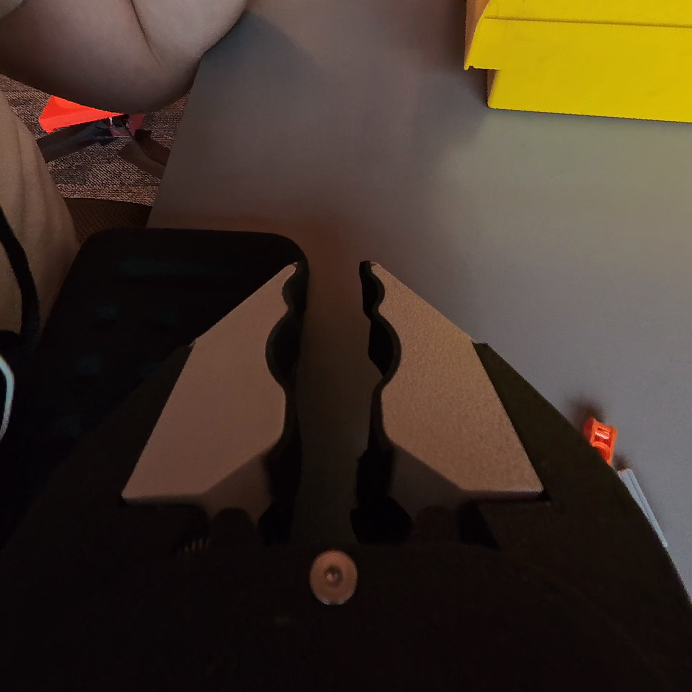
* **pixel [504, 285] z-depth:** 17.3 cm.
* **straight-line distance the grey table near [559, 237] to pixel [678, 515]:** 11.4 cm.
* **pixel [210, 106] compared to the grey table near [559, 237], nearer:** The grey table near [559, 237].
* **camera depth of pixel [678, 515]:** 14.4 cm.
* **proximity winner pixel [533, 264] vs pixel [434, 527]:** Pixel [434, 527].
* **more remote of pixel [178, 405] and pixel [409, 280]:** Pixel [409, 280].
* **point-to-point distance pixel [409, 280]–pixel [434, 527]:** 12.8 cm.
